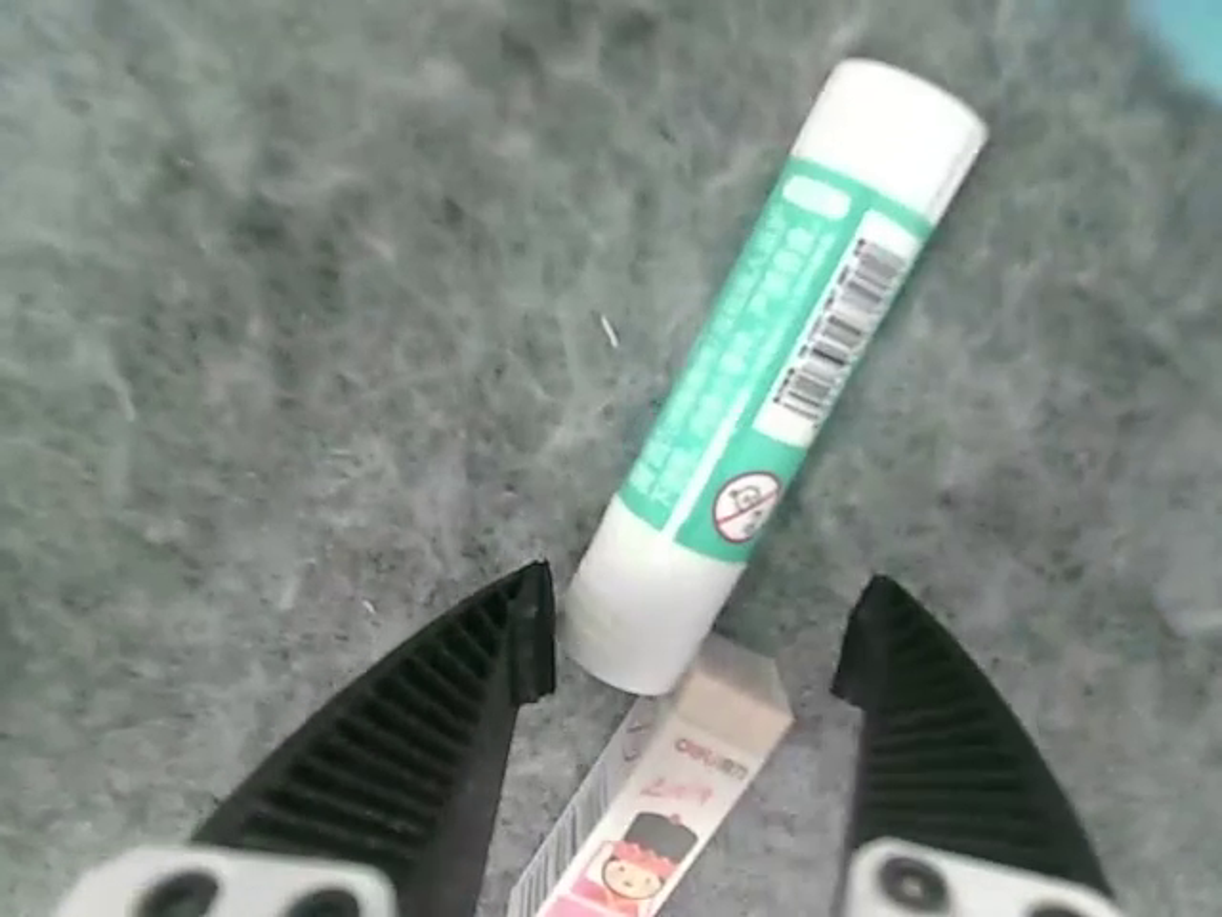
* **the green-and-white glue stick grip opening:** 2 centimeters
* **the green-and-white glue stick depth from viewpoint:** 11 centimeters
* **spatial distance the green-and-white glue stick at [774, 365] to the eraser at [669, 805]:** 6 centimeters
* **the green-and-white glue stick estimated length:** 8 centimeters
